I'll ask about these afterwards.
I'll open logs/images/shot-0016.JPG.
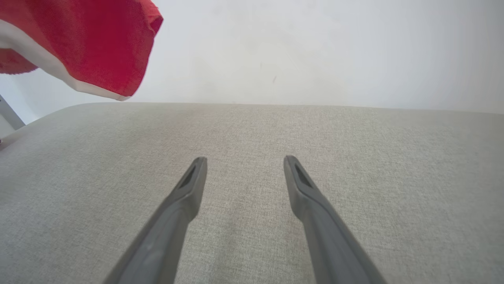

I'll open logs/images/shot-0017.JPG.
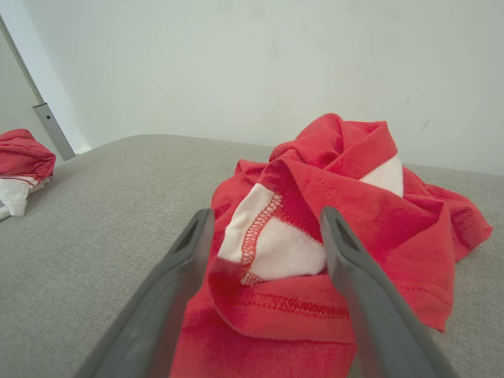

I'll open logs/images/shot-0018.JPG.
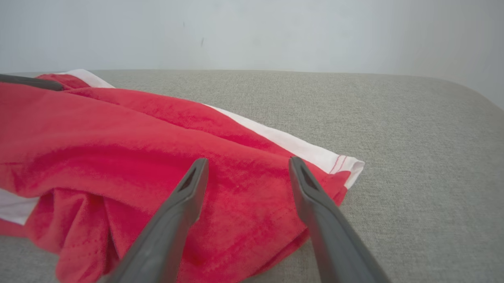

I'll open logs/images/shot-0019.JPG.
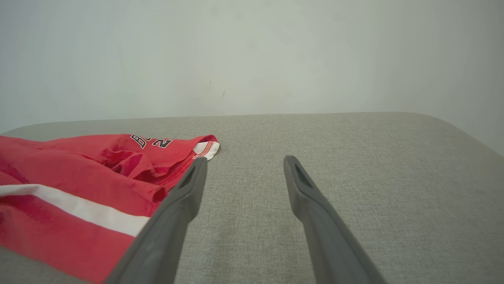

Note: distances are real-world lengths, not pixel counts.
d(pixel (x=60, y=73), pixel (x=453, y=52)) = 109 cm
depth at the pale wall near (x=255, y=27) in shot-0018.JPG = 43 cm
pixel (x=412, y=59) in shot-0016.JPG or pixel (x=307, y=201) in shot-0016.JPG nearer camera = pixel (x=307, y=201) in shot-0016.JPG
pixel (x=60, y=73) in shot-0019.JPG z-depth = 55 cm
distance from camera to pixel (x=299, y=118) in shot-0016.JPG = 30 cm
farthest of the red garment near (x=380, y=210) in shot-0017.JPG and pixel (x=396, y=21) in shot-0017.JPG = pixel (x=396, y=21) in shot-0017.JPG
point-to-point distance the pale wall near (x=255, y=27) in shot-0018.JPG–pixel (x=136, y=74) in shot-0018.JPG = 26 cm
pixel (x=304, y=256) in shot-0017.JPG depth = 13 cm
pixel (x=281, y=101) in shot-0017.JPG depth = 55 cm
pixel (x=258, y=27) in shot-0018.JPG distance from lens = 43 cm
